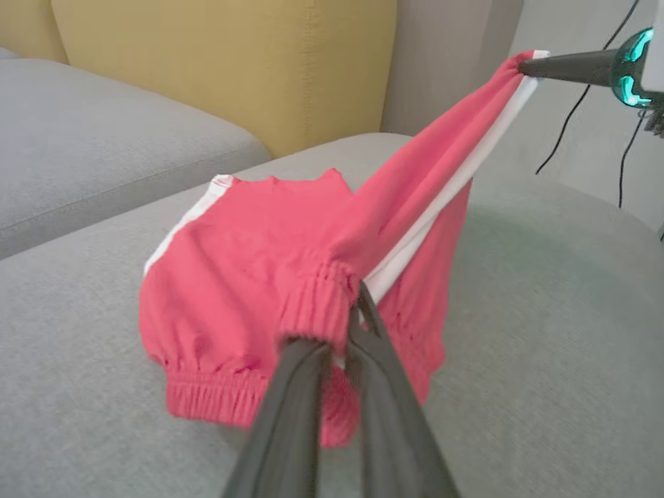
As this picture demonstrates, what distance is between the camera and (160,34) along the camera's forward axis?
0.78 meters

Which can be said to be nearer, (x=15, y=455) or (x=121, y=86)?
(x=15, y=455)

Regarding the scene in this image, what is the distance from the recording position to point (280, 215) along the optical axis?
31.5 cm

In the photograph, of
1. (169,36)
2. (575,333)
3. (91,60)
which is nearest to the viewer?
(575,333)

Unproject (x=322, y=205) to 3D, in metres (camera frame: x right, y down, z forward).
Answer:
(-0.008, -0.042, 0.326)

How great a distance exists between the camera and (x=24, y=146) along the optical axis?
475 mm

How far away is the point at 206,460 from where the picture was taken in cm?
15.4

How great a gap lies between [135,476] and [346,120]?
69.0 cm

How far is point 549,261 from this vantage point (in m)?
0.32

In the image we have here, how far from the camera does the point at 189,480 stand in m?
0.15

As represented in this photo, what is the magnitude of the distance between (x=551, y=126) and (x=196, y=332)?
39.89 inches

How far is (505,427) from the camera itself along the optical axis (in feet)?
0.60

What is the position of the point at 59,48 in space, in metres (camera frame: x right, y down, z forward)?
(-0.946, -0.698, 1.172)

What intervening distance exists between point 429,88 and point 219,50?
0.46 meters

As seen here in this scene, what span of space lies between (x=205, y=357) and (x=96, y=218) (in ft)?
1.26

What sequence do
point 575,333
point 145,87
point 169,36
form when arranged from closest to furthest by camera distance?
point 575,333 < point 169,36 < point 145,87

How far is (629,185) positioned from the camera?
81.4 cm

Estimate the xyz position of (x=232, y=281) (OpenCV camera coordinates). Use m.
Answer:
(-0.066, 0.022, 0.228)

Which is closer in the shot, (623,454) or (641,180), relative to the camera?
(623,454)

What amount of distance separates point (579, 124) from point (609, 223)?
591 mm

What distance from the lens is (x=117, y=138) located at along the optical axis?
20.75 inches

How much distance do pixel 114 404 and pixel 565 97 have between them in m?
1.06

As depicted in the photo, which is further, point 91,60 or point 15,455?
point 91,60
